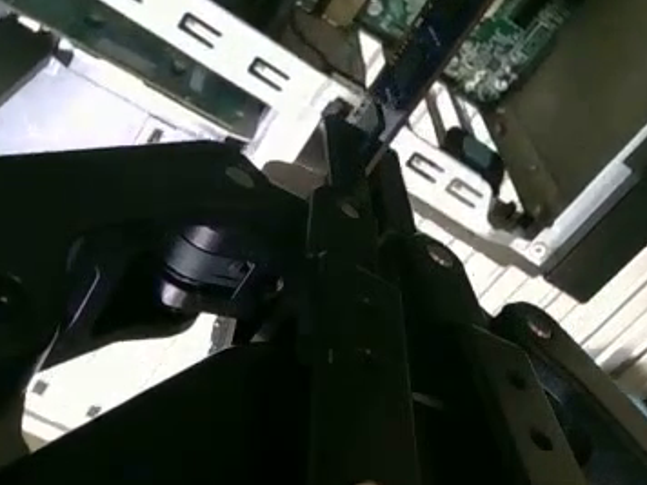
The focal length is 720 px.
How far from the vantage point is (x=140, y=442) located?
0.228 feet

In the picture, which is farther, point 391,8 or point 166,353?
point 166,353

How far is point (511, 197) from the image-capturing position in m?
0.282

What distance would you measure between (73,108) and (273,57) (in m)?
0.216

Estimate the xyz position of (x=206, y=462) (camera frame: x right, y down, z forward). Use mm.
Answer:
(-11, 21, 71)

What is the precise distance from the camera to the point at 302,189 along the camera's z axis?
0.130 meters

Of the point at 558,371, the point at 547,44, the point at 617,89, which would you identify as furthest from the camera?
the point at 547,44

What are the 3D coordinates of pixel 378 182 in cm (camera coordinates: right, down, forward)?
(1.1, -1.2, 14.2)

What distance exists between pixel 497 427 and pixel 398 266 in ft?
0.142

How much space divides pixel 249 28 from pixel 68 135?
225 millimetres

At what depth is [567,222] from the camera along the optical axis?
0.748 ft

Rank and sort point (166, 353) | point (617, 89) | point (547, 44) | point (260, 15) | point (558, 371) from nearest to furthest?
point (558, 371), point (260, 15), point (617, 89), point (547, 44), point (166, 353)

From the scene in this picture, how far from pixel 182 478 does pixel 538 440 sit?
0.040m

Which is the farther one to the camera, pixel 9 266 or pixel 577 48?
pixel 577 48

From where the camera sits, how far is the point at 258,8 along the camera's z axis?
21.0 cm

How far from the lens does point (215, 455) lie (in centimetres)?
7.2

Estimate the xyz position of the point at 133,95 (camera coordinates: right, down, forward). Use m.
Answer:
(-0.079, -0.062, 0.297)

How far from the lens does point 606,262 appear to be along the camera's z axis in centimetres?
23.0

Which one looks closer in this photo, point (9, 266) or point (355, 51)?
point (9, 266)

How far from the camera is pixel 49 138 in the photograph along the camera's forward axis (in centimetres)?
38.3

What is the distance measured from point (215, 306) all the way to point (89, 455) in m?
0.045

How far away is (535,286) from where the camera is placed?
435 mm
